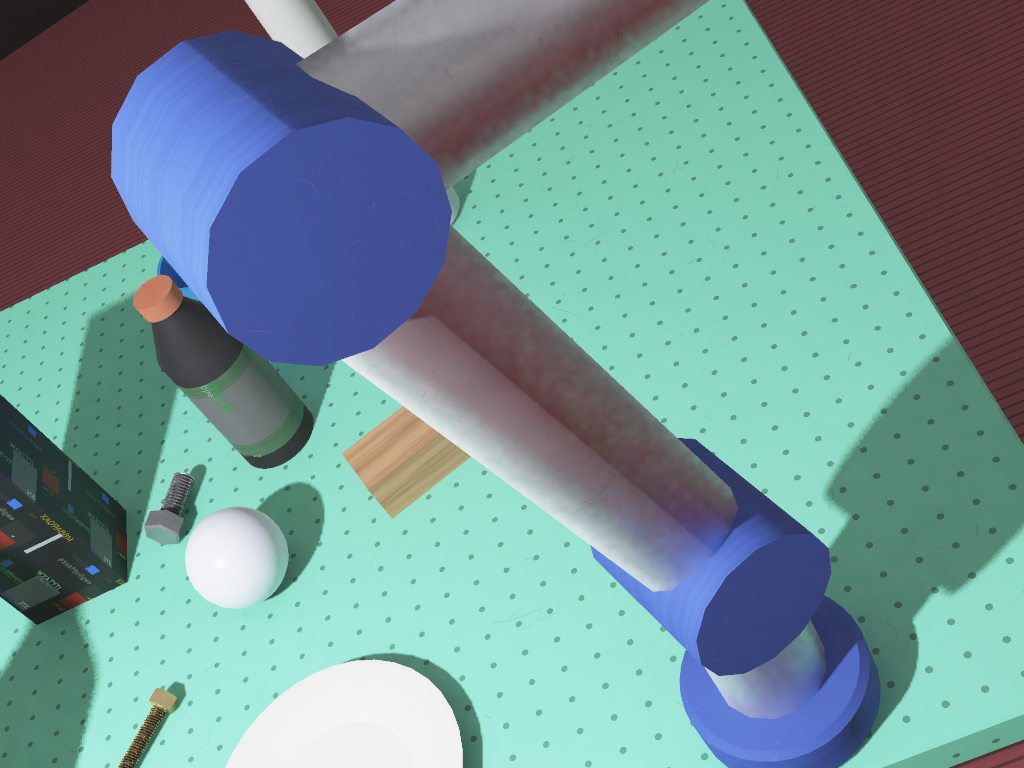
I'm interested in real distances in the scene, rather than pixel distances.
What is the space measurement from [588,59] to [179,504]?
63.5cm

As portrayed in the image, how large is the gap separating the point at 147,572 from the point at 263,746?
207mm

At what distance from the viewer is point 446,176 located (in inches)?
16.18

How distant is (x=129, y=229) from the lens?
97.62 inches

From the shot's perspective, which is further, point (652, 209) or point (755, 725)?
point (652, 209)

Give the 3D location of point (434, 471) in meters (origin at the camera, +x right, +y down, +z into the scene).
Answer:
(-0.052, 0.058, 0.898)

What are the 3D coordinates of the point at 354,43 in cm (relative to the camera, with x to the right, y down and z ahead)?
(-4.7, -10.1, 39.9)

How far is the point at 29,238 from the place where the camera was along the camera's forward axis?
2.61 m

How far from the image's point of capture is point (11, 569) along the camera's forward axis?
0.93 meters

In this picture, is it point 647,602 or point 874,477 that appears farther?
point 874,477

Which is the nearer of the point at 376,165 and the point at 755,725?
the point at 376,165

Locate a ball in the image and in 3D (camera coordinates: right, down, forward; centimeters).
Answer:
[236,557], at (-17.5, 11.0, 85.7)

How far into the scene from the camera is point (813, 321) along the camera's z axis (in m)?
0.86

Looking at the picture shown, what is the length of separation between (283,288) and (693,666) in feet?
1.33

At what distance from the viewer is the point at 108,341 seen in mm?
1165

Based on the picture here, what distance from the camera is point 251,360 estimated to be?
0.93 metres

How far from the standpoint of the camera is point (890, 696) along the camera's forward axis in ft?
2.25

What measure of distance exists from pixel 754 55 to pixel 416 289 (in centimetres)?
72.9
